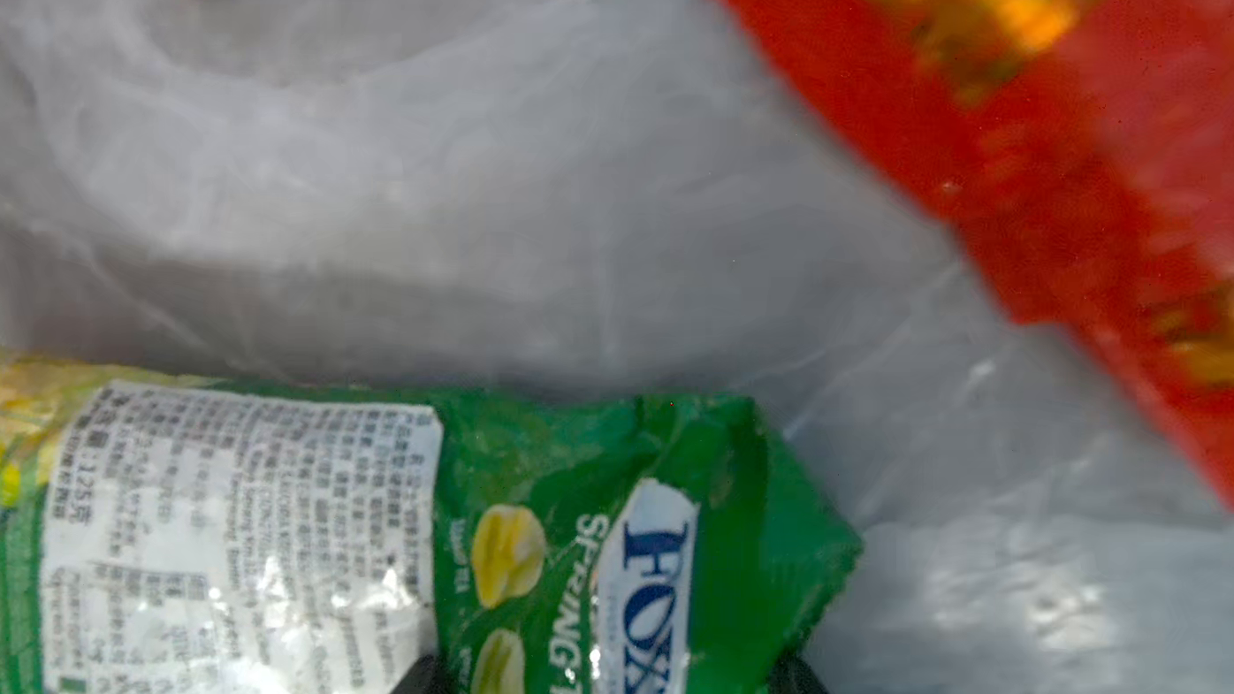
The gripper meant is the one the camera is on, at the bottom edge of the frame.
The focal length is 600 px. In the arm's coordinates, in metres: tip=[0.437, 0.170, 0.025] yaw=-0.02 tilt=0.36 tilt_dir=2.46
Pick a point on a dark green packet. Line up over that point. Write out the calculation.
Dark green packet: at (239, 550)
Going straight down, the gripper lands at: (600, 689)
Gap right in the picture ≈ -0.048 m
Gap up in the picture ≈ 0.026 m
Picture right, in the arm's axes = (cos(yaw), sin(yaw)) = (cos(-0.02), sin(-0.02)) = (1.000, -0.020)
Picture up, in the arm's axes = (-sin(yaw), cos(yaw)) = (0.020, 1.000)
Move = gap right × picture right + gap up × picture up = -0.048 × (1.000, -0.020) + 0.026 × (0.020, 1.000) = (-0.047, 0.027) m
Goal = tip + move = (0.437, 0.170) + (-0.047, 0.027) = (0.390, 0.197) m
Distance to move = √((-0.047)² + 0.027²) = 0.054 m
Lined up already (within 0.02 m)? 0.054 ≥ 0.02, so no
